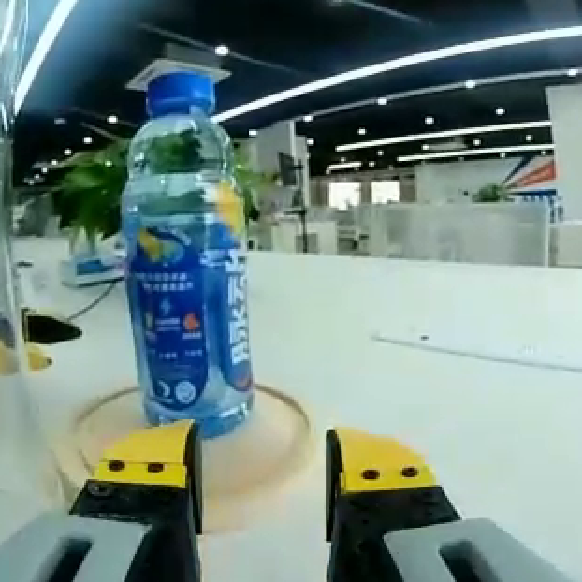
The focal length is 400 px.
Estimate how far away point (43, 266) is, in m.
1.17
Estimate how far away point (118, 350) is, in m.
0.40
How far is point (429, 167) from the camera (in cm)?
476.1
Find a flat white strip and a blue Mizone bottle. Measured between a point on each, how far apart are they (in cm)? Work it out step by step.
Flat white strip: at (521, 352), depth ≈ 30.9 cm
Blue Mizone bottle: at (188, 272), depth ≈ 19.6 cm
Difference across the image ≈ 30.4 cm
Depth difference = 30.9 - 19.6 = 11.3 cm
Straight-line distance = sqrt(difference across the image^2 + depth difference^2) = sqrt(30.4^2 + 11.3^2) = 32.4 cm
